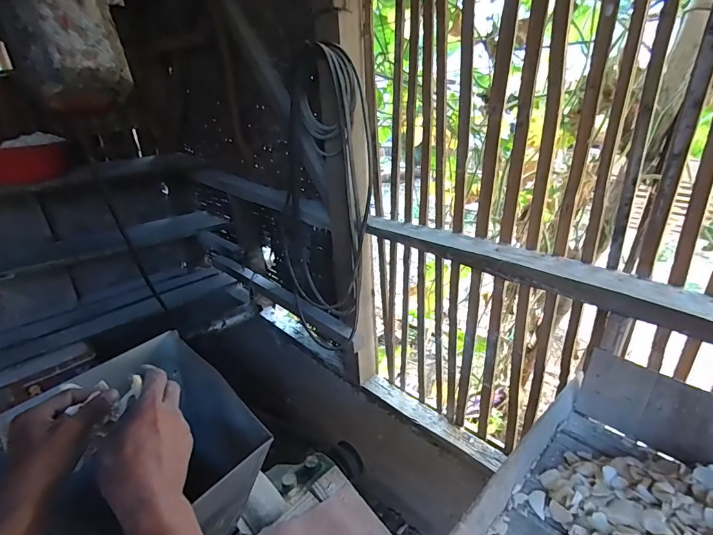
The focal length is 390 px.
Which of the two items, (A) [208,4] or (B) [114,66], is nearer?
(B) [114,66]

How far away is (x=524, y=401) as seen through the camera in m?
1.007

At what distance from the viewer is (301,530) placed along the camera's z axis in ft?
1.773

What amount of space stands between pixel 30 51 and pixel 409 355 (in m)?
1.129

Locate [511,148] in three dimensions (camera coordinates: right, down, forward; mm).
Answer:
(323, -248, 818)

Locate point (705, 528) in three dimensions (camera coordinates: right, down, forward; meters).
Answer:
(0.473, 0.355, 0.533)

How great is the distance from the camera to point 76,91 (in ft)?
1.946

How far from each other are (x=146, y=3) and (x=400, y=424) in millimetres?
1622

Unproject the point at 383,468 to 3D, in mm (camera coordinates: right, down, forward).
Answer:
(95, 699, 1364)

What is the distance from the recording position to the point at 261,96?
1.255m

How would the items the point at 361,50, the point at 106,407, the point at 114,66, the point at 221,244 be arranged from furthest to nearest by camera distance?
the point at 221,244
the point at 361,50
the point at 114,66
the point at 106,407

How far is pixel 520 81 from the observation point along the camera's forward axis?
0.756 metres

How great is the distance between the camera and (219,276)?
6.694 feet

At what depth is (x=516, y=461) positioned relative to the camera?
65.5cm

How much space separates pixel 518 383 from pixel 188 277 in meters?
1.684

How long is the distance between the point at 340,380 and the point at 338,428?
17.9 centimetres

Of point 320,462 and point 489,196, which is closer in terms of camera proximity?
point 320,462

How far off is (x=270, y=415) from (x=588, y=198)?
1.432m

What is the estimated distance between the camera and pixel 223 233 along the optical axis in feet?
6.464

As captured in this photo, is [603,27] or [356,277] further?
[356,277]

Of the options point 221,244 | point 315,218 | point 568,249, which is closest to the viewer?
point 568,249

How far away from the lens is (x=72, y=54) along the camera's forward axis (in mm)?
533

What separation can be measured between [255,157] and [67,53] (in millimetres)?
895
